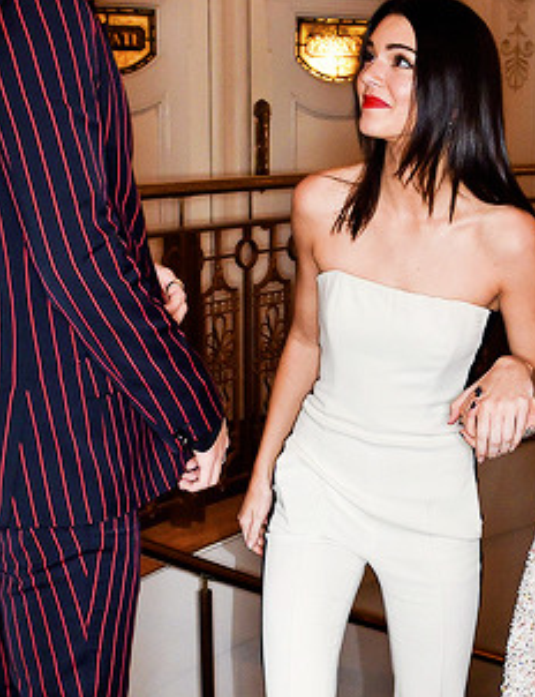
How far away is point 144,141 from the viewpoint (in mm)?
6925

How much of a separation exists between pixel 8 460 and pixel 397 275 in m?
0.89

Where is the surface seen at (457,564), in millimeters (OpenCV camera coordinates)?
(318, 360, 2311)

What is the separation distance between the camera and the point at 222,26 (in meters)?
7.13

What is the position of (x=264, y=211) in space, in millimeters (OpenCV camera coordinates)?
(-14, -701, 7289)

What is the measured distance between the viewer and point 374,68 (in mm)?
2384

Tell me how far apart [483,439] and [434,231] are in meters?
0.40

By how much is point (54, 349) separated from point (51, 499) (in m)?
0.19

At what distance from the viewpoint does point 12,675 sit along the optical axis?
1830 millimetres

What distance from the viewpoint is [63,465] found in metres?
1.75

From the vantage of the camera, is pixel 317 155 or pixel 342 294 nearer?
pixel 342 294

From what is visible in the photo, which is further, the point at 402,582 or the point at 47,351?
the point at 402,582

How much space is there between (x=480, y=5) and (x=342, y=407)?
597 cm

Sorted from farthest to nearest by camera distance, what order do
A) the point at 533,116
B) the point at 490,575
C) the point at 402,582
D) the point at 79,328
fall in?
1. the point at 533,116
2. the point at 490,575
3. the point at 402,582
4. the point at 79,328

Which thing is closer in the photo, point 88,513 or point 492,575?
point 88,513

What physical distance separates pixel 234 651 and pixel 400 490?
9.88 ft

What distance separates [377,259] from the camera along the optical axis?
2.42 metres

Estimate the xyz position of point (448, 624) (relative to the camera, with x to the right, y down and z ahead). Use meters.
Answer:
(0.30, 0.46, 2.31)

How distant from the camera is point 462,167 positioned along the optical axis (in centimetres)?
238

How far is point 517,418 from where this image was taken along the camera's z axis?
7.14 feet

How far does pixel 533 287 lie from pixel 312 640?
71cm

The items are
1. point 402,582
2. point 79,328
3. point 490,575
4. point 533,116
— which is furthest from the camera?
point 533,116

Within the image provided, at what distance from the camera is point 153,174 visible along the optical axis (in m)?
6.97
